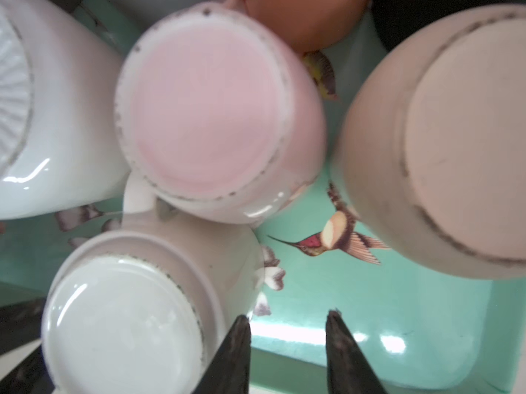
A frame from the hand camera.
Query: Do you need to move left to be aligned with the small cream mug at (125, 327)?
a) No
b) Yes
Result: b)
